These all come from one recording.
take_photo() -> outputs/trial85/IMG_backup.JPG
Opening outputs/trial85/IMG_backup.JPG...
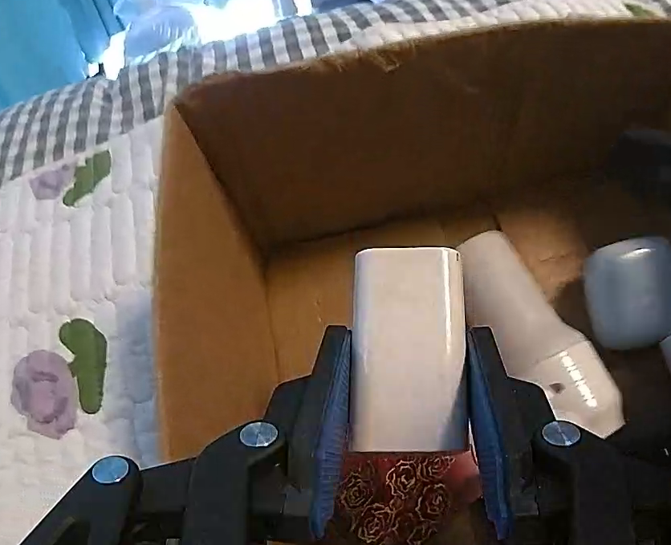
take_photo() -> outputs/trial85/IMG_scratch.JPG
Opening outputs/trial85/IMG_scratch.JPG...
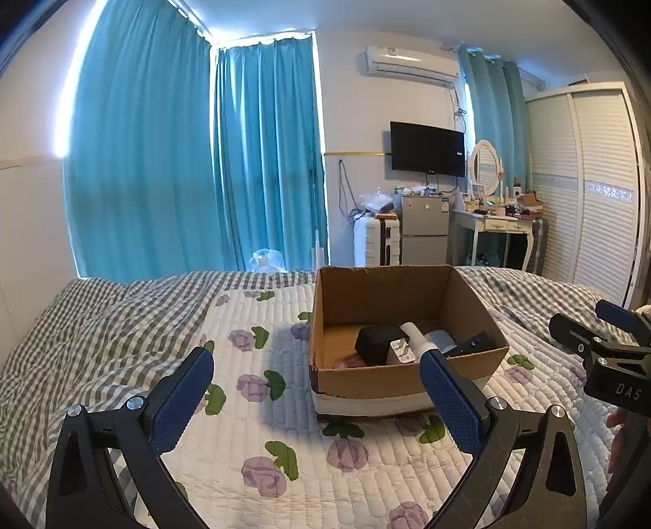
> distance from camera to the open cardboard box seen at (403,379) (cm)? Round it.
Around 21 centimetres
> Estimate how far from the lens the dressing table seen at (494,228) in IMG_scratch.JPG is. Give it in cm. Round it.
Around 162 centimetres
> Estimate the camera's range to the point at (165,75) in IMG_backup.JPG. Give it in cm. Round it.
Around 34 centimetres
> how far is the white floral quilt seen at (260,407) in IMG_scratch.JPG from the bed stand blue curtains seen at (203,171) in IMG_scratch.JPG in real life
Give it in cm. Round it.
Around 194 centimetres
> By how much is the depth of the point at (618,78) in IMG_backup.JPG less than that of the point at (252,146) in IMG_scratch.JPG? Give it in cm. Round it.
178 centimetres
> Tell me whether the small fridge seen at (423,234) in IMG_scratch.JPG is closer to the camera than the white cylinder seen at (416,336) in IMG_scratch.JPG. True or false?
False
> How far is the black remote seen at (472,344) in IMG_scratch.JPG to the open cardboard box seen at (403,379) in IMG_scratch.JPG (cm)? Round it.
Around 11 centimetres
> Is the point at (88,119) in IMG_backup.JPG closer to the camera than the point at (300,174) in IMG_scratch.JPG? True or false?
True
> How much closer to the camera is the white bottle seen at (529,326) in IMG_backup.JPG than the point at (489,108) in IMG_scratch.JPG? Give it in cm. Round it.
139 centimetres
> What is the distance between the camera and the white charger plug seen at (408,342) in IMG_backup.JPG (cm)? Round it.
Around 11 centimetres
